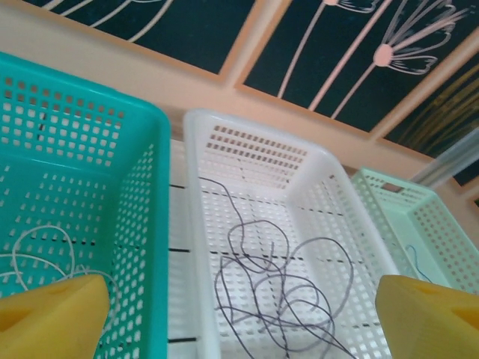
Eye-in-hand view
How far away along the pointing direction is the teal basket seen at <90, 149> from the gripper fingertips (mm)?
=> 261
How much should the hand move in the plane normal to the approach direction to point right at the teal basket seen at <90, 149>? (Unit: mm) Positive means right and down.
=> (-178, 50)
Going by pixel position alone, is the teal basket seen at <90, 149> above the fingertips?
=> yes
